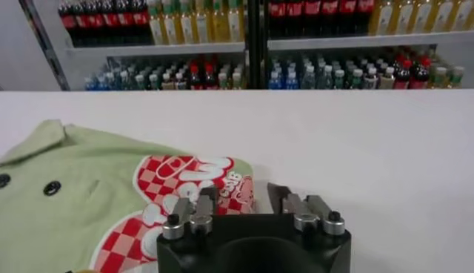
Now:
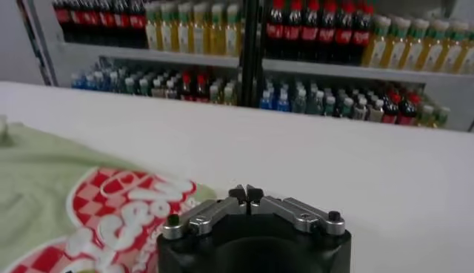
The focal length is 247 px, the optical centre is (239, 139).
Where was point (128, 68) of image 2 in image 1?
[136, 65]
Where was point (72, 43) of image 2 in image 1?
[81, 47]
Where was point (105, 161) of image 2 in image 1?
[154, 149]
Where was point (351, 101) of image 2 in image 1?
[360, 71]
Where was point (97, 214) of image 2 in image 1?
[160, 193]
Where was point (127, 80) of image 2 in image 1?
[137, 77]
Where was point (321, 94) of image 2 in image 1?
[329, 68]
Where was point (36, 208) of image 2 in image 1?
[111, 191]
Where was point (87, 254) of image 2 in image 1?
[159, 223]
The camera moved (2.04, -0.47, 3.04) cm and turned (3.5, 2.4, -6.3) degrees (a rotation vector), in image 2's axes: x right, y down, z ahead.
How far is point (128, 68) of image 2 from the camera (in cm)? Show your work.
Same point in image 1: (136, 65)
Lens distortion: small
With the camera's turn undone = (136, 65) rotated by (-3.5, -2.4, 6.3) degrees = (134, 69)
Disparity in x = 134 - 128 = 6 px, too small to triangulate
Estimated depth ≈ 134.0 cm
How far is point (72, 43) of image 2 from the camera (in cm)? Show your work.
Same point in image 1: (81, 47)
Lens distortion: small
With the camera's turn undone = (81, 47) rotated by (-3.5, -2.4, 6.3) degrees = (80, 44)
Disparity in x = 80 - 72 = 8 px, too small to triangulate
Estimated depth ≈ 116.1 cm
